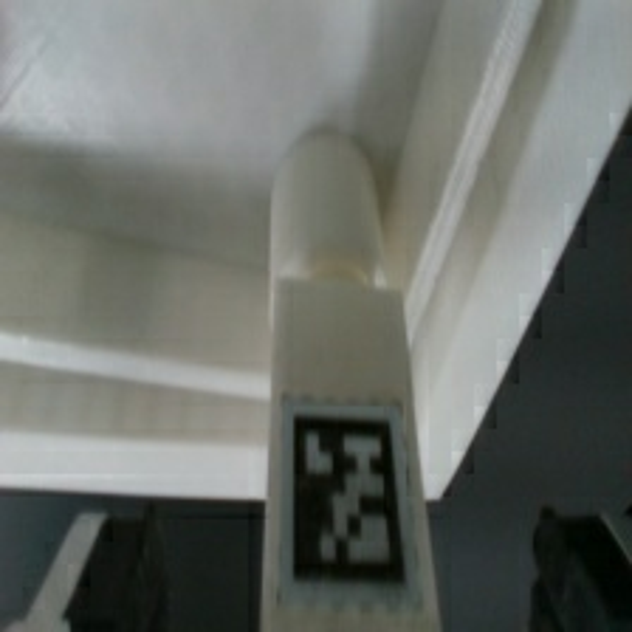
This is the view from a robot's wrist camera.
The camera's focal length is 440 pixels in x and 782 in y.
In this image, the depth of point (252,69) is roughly 116 mm.
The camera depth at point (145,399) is 141 mm.
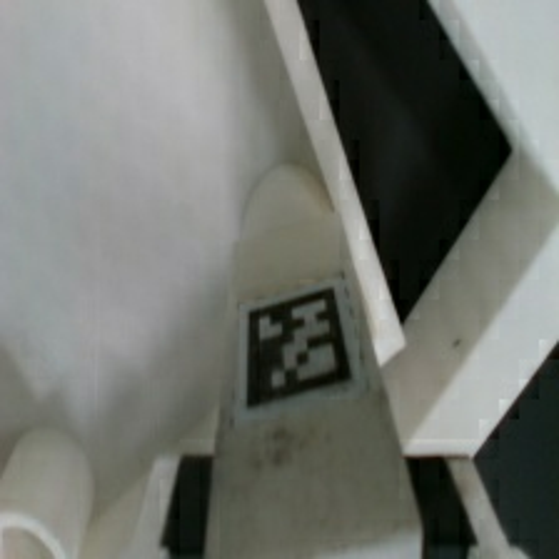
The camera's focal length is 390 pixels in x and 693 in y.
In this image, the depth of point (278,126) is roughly 123 mm.
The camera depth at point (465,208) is 136 mm.
